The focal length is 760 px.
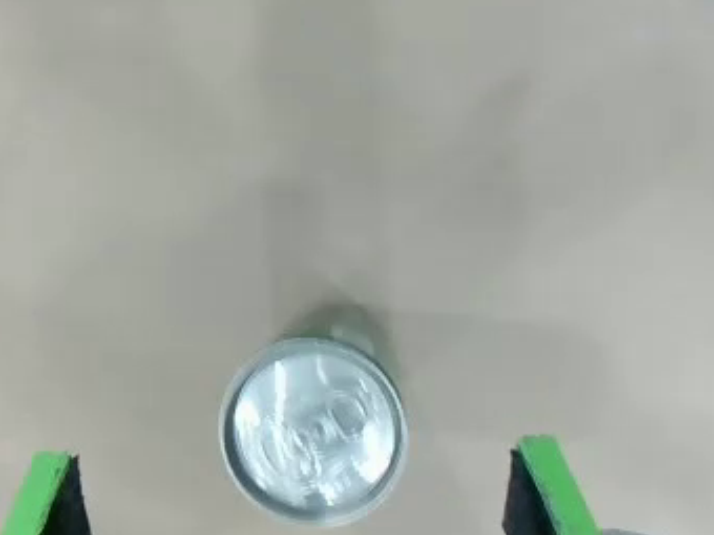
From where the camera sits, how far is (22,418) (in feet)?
1.117

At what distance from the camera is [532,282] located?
335mm

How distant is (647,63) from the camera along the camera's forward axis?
33.2 centimetres

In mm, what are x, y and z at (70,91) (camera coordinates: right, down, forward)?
(-135, -84, 336)

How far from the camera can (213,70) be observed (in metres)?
0.335

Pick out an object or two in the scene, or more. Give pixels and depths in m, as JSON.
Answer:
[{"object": "desk", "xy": [511, 55], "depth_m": 0.333}, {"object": "slim green metal can", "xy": [313, 433], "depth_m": 0.208}]

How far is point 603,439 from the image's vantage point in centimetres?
33.7

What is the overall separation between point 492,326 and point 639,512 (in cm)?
11.9

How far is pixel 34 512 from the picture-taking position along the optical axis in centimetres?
11.2

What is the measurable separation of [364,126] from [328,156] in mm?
21

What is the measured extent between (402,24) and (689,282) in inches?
7.03

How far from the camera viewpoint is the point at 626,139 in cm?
33.3

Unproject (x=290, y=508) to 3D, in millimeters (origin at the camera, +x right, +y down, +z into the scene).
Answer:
(-18, 69, 209)

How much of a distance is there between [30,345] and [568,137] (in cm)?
26.9

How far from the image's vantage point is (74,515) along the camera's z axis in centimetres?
12.7
